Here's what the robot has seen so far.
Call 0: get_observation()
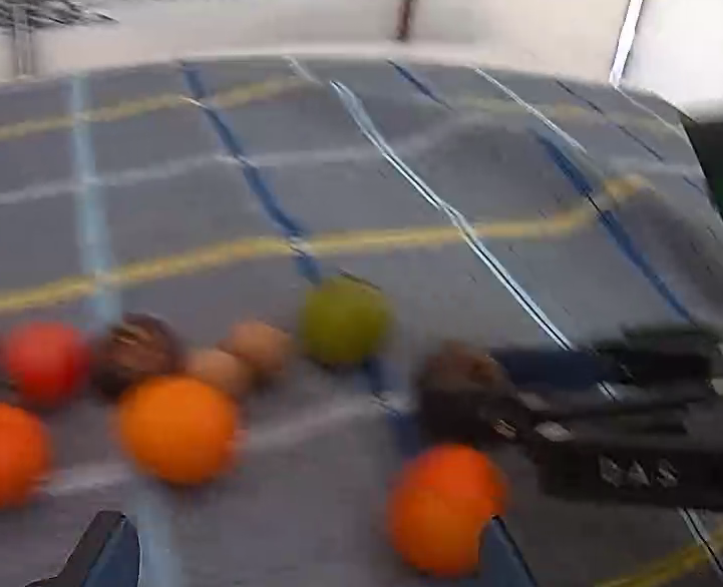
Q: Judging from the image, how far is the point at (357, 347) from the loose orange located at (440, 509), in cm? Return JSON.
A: {"result_cm": 8.7}
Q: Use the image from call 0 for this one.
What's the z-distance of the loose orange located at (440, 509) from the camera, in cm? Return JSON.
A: {"result_cm": 16.8}
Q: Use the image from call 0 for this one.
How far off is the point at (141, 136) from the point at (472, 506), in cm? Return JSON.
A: {"result_cm": 34.6}
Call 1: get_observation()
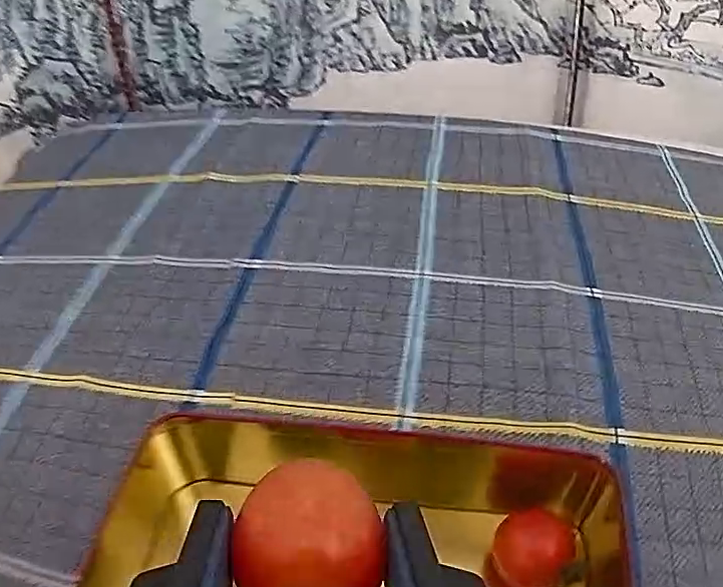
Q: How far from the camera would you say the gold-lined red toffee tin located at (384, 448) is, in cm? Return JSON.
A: {"result_cm": 21.7}
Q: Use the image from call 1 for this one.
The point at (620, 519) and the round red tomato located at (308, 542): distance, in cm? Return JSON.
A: {"result_cm": 13.6}
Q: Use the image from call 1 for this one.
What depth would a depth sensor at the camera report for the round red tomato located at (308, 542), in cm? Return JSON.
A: {"result_cm": 9.5}
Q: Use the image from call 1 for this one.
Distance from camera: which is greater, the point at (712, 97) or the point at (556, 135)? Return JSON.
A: {"result": "point at (712, 97)"}
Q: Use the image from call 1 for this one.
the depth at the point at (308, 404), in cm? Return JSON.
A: {"result_cm": 28.8}
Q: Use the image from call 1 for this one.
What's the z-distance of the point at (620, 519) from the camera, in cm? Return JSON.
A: {"result_cm": 18.5}
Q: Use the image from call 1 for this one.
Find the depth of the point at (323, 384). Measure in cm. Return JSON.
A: {"result_cm": 29.9}
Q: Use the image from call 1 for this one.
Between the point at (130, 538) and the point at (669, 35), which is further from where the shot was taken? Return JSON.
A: {"result": "point at (669, 35)"}
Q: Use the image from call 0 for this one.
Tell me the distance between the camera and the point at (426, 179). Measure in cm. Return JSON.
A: {"result_cm": 39.8}
